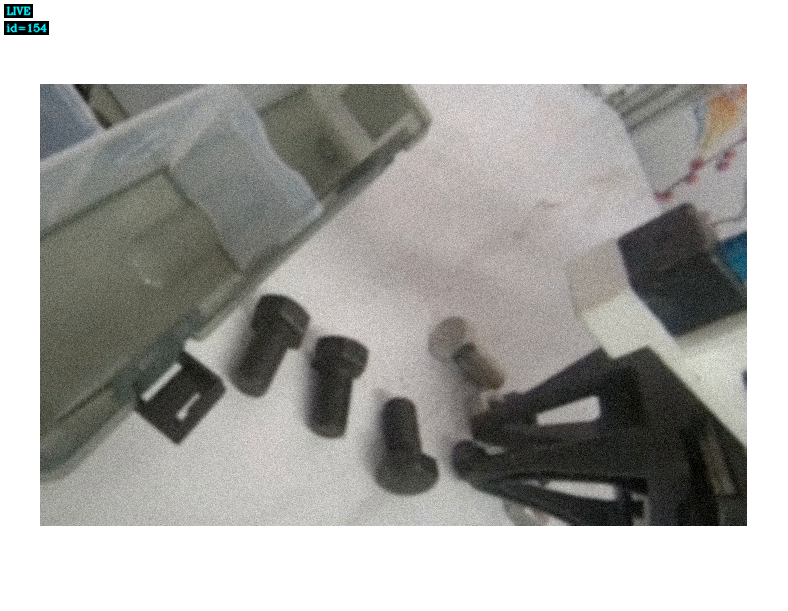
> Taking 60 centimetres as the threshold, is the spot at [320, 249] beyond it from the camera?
No
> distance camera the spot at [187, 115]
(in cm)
21.6 centimetres
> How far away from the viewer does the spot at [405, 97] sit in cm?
36.6 centimetres
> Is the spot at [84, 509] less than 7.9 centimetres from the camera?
No
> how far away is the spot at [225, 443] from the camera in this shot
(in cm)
23.7 centimetres
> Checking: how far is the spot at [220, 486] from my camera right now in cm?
22.8 centimetres
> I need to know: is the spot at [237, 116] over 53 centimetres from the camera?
No
